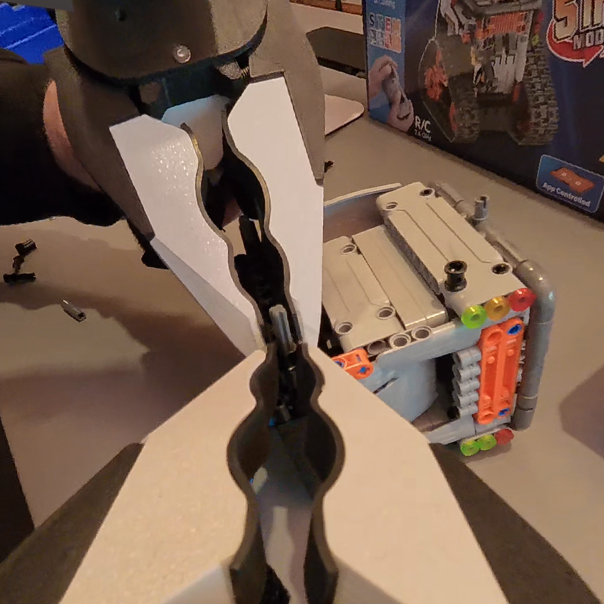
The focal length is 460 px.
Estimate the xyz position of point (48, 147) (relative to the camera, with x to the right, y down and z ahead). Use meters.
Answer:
(-0.136, -0.077, 0.266)

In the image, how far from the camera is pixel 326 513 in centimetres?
7.3

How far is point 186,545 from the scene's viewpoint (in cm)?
6.5

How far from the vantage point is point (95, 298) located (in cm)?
35.7

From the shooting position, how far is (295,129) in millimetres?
183

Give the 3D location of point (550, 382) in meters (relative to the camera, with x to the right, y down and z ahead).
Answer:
(0.132, 0.047, 0.247)

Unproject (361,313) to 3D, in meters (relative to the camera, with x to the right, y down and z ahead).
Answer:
(0.022, 0.007, 0.178)

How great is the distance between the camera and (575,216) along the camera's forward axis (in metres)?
0.362

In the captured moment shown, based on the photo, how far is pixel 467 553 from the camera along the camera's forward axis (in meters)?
0.066

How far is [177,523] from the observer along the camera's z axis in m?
0.069

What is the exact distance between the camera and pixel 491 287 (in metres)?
0.167

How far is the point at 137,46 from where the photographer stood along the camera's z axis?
6.98 inches
